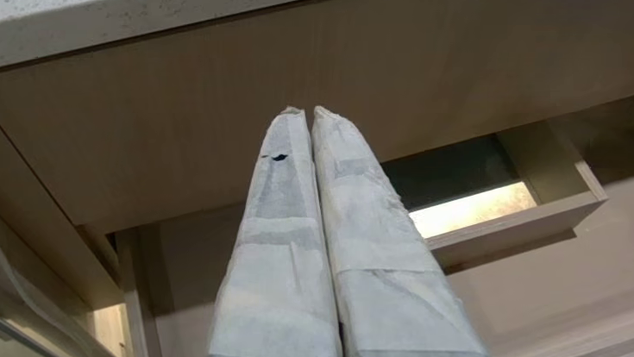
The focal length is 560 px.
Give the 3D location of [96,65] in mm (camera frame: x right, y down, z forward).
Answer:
(-179, -92, 434)

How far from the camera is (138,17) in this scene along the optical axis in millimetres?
383

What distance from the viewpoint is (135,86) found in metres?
0.474

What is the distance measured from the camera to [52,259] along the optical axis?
0.706 m

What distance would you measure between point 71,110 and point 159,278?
46.8 cm

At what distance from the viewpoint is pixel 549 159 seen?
0.940 meters

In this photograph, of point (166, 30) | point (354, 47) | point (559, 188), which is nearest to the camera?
point (166, 30)

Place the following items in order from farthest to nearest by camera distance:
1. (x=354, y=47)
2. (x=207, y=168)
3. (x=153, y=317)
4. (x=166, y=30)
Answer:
(x=153, y=317)
(x=207, y=168)
(x=354, y=47)
(x=166, y=30)

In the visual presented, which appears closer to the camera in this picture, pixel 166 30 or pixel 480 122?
pixel 166 30

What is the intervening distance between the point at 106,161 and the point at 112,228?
0.622 ft

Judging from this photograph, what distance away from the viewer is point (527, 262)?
0.937m

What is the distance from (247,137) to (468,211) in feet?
1.817

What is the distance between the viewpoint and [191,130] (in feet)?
1.839

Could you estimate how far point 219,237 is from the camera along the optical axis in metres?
0.922

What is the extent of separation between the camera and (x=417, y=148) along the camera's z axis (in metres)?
0.792

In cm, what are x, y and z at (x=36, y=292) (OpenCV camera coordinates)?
(-34.0, 13.9, 65.2)

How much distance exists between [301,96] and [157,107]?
14.6 centimetres

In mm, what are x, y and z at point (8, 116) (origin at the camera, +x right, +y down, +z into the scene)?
(-264, -53, 453)

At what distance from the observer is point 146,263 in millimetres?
893

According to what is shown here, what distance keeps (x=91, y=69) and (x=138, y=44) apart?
45mm

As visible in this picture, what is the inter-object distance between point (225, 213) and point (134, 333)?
0.910ft

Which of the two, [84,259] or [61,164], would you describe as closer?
[61,164]

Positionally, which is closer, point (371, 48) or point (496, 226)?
point (371, 48)
